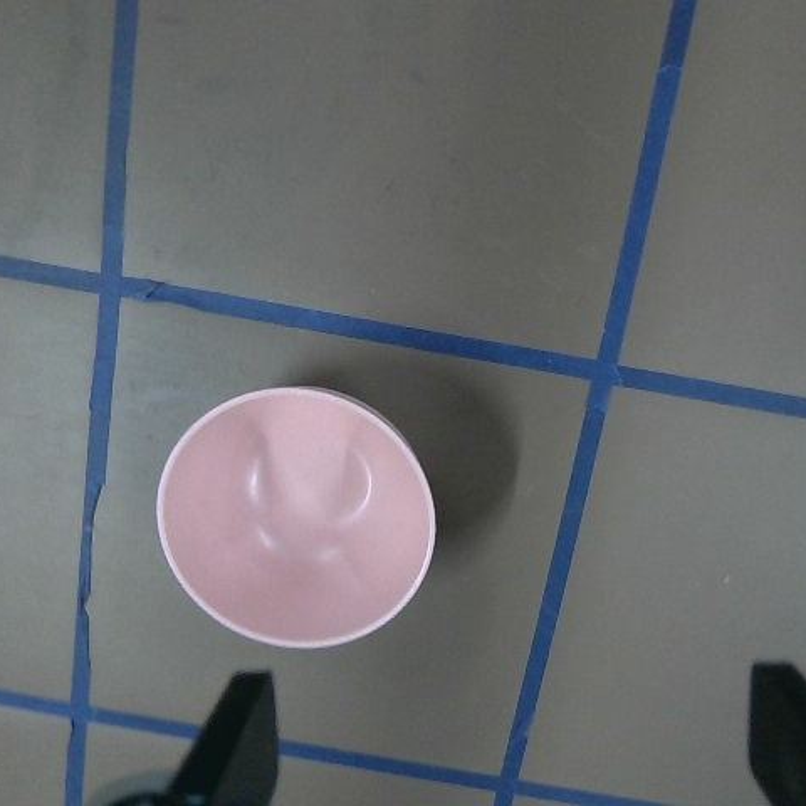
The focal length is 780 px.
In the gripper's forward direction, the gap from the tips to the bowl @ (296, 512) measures 22.4 cm.
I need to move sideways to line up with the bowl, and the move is 9.0 cm to the left.
